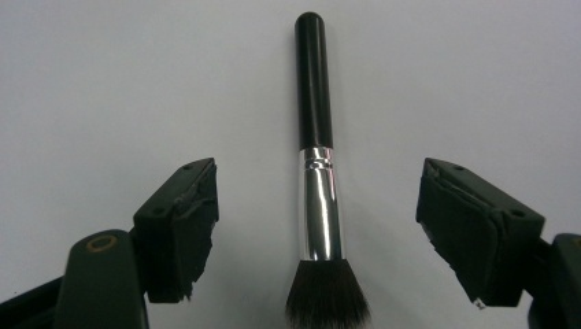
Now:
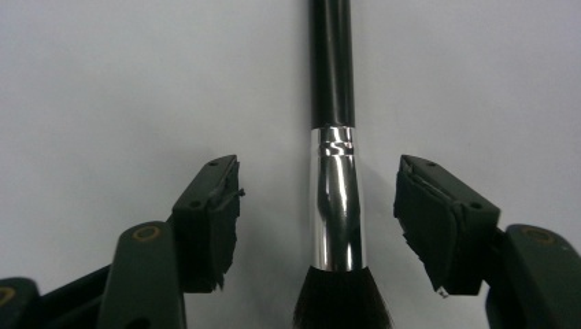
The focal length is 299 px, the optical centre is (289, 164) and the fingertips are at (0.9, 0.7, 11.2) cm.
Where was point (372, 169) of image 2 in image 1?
[349, 184]
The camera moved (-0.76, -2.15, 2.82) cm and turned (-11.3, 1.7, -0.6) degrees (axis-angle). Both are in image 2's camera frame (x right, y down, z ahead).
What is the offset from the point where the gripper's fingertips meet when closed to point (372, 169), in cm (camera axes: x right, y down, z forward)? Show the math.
Match in image 1: (349, 184)
Lens distortion: small
Without the rotation = (349, 184) rotated by (11.3, -1.7, 0.6) degrees = (340, 125)
Shift in y = 125 - 169 = -44 px
Pixels from centre = 125 - 164 = -39 px
Depth = (focal length × move down - pixels from centre × move ahead) / shift = (299 × (-2.15) - (-39) × 2.82) / (-44) = (-642.85 - (-109.98)) / (-44) = -532.87 / (-44) = 12.1 cm
Right of the camera = (x - centre x) × depth / focal length = (372 - 289) × 12.1 / 299 = 3.4 cm
Down from the camera = (y - centre y) × depth / focal length = (169 - 164) × 12.1 / 299 = 0.2 cm
From the fingertips = (right, down, depth) - fingertips = (3.4, 0.2, 12.1) - (0.9, 0.7, 11.2) = (2.5, -0.5, 0.9) cm
If I closed now, would that point be between the fingertips? maybe
